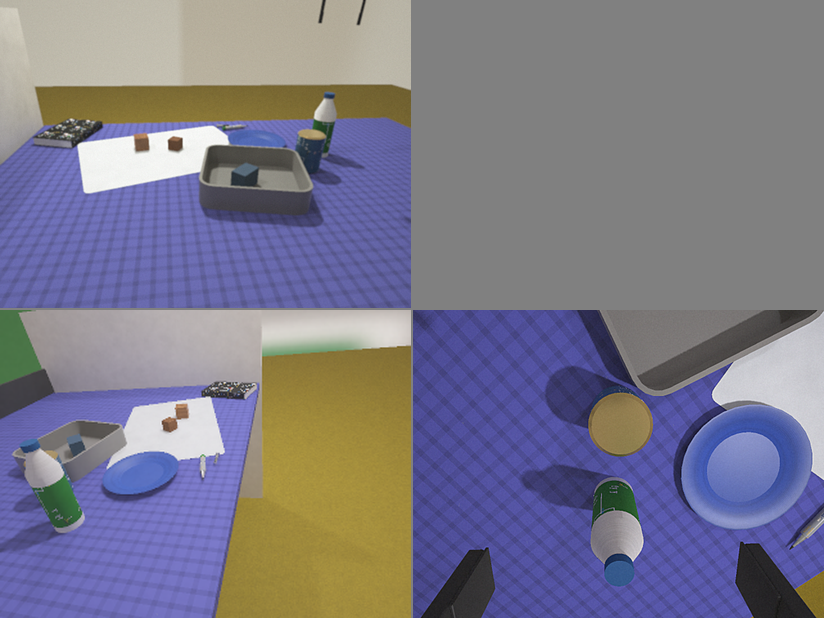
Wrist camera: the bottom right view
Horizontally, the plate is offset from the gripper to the right.
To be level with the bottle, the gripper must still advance 0.23 meters.
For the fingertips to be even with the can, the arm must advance 0.28 meters.
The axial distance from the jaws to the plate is 0.38 meters.
